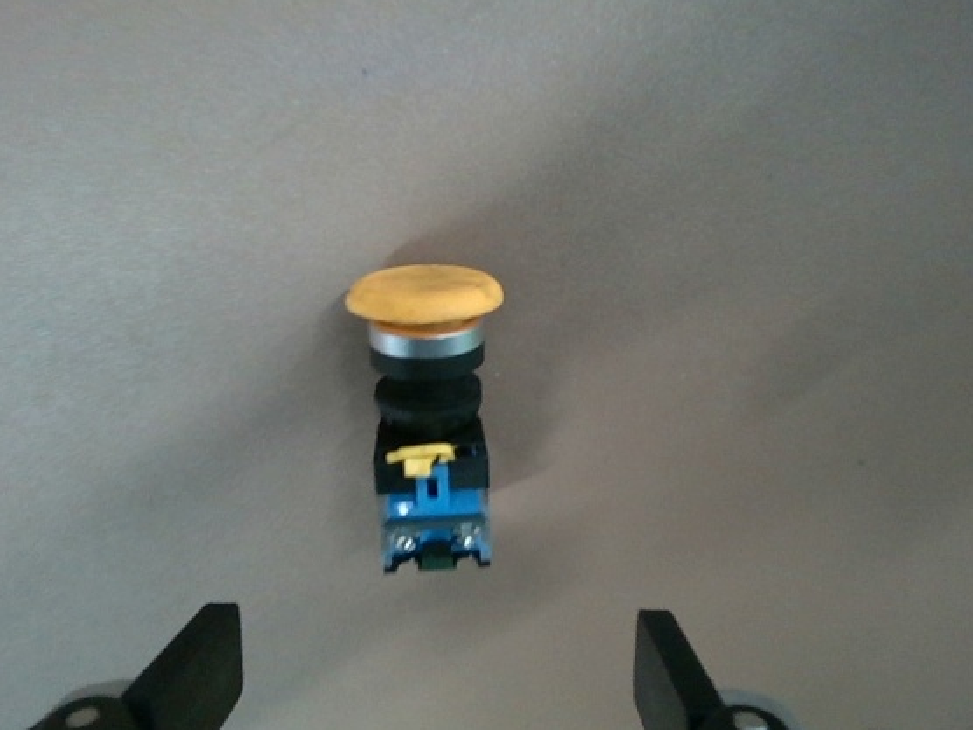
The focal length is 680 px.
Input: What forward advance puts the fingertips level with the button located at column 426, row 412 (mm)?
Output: 6 mm
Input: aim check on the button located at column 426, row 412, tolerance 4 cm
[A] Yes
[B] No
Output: [B] No
